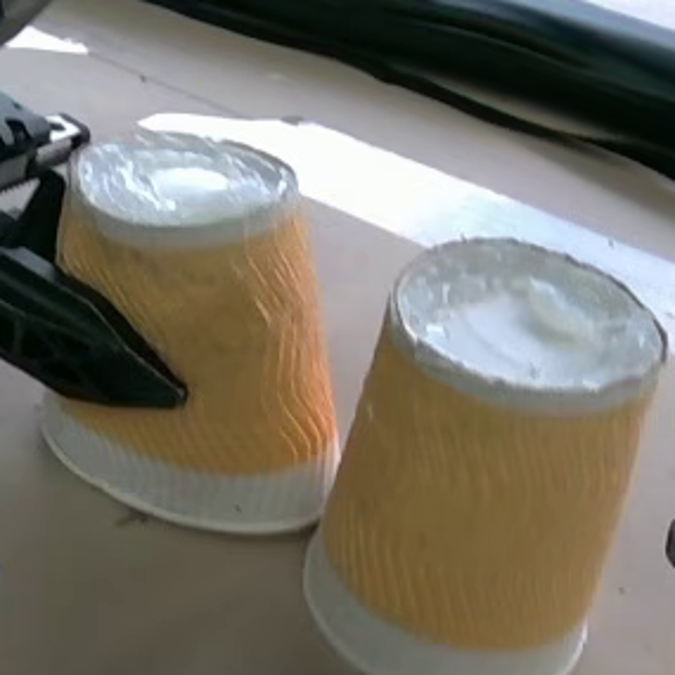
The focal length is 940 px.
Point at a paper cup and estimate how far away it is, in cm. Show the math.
Position in the image: (458, 550)
Edge pixels: (352, 433), (617, 519)
Span in pixels = √((617 - 352)² + (519 - 433)²) = 279 px
True span ≈ 5.5 cm
Distance from the camera = focal length · true span / span in pixels = 940 · 5.5 / 279 = 18.5 cm
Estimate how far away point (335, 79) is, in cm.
46.0
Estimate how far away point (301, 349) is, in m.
0.218
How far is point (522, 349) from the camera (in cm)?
17.2
